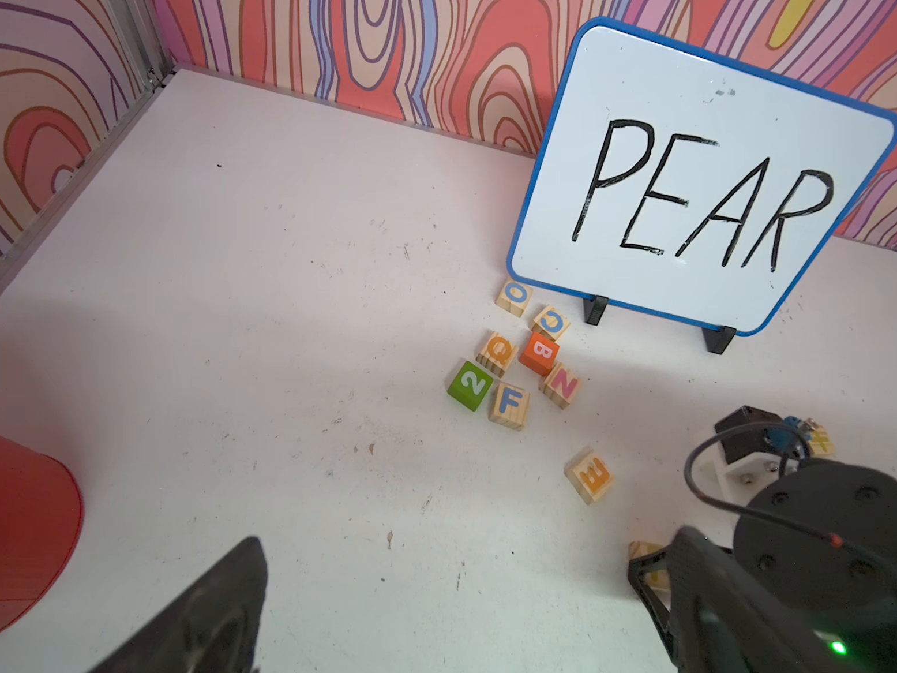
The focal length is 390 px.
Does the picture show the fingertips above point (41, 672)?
Yes.

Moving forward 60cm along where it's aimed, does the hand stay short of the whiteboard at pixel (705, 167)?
No.

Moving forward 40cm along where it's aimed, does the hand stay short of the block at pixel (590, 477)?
No.

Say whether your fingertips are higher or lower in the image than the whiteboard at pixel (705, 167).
Lower.

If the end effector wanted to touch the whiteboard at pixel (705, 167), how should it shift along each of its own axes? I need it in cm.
22.9 to the right, then 6.0 up, then 31.6 forward

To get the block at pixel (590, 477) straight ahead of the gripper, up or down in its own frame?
down

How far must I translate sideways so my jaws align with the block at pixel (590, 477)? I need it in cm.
11.5 to the right

